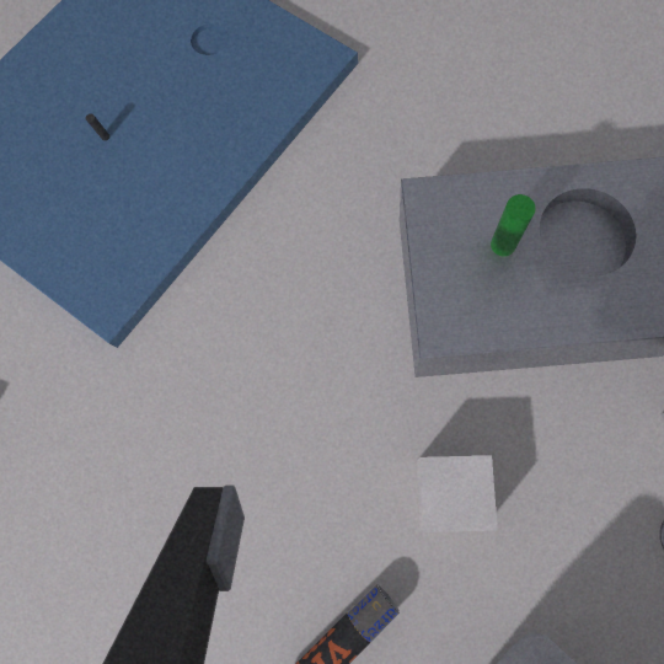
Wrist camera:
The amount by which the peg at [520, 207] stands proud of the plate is 3.2 centimetres.
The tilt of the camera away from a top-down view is 16 degrees.
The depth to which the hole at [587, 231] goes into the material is 1.1 centimetres.
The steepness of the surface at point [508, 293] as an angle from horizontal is 0 degrees.
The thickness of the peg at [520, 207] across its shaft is 1.0 centimetres.
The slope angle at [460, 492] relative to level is 0 degrees.
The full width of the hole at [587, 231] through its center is 3.9 centimetres.
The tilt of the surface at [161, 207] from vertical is 90 degrees.
